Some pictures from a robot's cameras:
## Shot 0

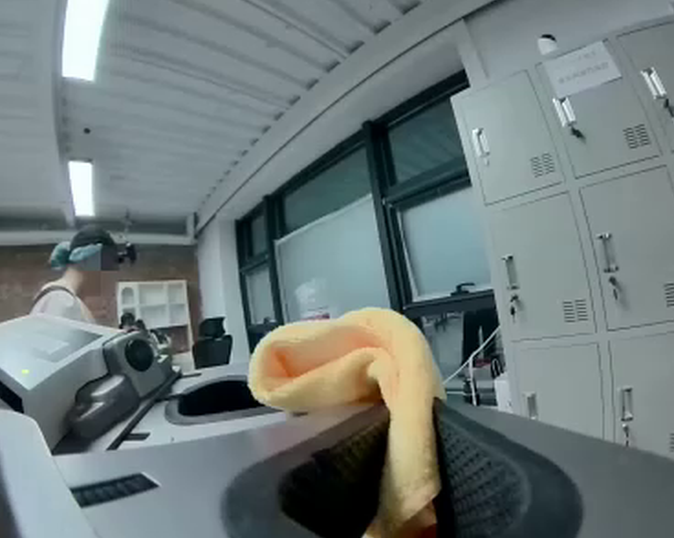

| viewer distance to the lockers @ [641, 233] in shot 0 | 0.45 metres |
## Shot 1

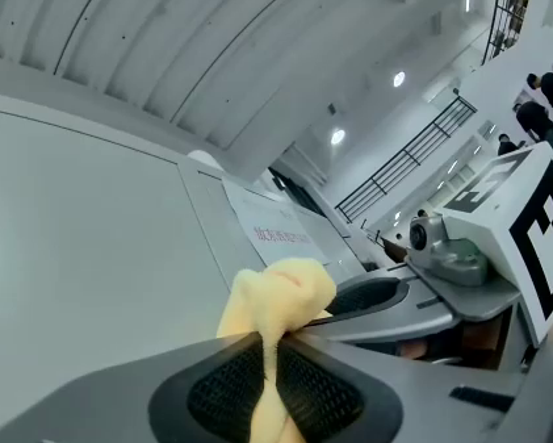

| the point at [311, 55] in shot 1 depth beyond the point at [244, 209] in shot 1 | 0.87 metres |
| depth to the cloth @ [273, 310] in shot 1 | 0.10 metres |
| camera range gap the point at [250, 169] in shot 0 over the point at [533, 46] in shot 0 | 2.02 metres |
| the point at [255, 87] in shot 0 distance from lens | 1.97 metres |
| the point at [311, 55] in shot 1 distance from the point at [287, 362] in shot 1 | 1.60 metres |
